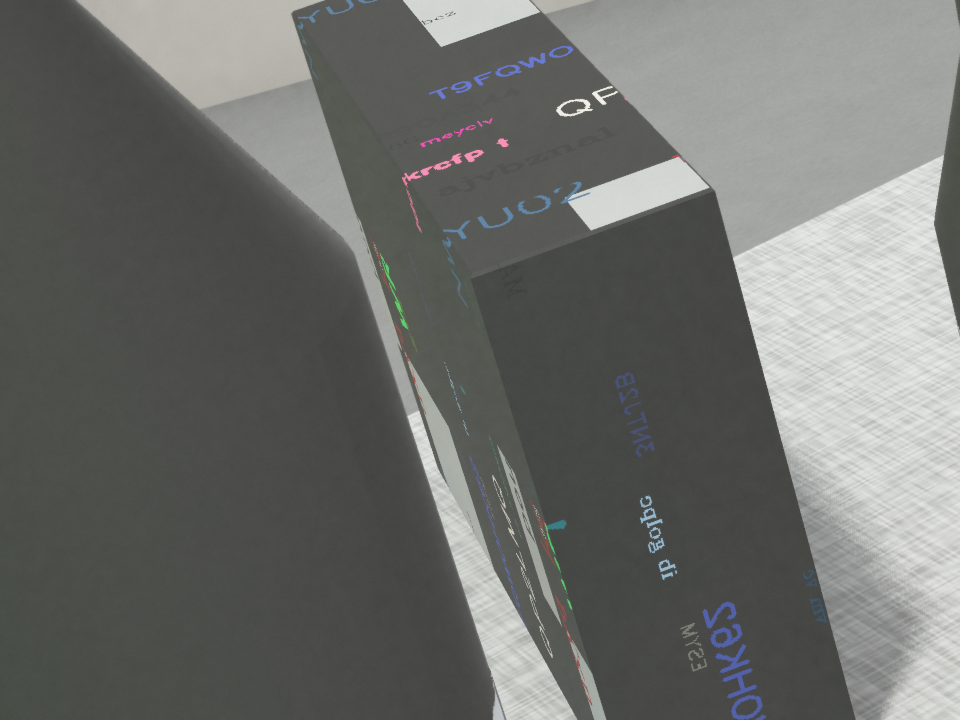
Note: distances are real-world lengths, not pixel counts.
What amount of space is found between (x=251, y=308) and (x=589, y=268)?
0.759 feet

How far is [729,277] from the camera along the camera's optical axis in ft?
2.183

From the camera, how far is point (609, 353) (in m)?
0.665

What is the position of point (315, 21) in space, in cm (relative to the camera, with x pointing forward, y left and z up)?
(83.4, 4.5, 9.3)

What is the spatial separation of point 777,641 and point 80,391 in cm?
31.3

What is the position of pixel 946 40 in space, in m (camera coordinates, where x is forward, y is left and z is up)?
(3.285, -0.506, 0.347)

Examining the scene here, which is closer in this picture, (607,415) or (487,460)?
(607,415)

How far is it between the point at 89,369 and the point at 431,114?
0.331 m

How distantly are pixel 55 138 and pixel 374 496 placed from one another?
2.84 inches

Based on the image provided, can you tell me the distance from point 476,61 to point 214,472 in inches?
14.02

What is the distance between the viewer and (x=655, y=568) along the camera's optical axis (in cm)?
68.8

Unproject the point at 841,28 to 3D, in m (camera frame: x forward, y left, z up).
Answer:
(3.403, -0.406, 0.373)

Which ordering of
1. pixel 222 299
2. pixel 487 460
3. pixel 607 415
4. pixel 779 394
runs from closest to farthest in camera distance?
pixel 222 299, pixel 607 415, pixel 487 460, pixel 779 394

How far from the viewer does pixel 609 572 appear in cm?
68.5

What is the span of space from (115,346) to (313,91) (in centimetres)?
330.2

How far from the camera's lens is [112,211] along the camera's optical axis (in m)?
0.426

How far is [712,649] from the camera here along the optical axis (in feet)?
2.294

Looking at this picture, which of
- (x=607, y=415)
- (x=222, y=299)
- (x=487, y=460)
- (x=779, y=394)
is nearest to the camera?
(x=222, y=299)

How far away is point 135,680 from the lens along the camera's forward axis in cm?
43.6

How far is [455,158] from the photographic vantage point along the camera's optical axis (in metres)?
0.714

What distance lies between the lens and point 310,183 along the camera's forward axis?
11.255ft

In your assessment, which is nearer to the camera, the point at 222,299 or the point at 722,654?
the point at 222,299

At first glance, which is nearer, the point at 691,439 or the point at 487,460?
the point at 691,439
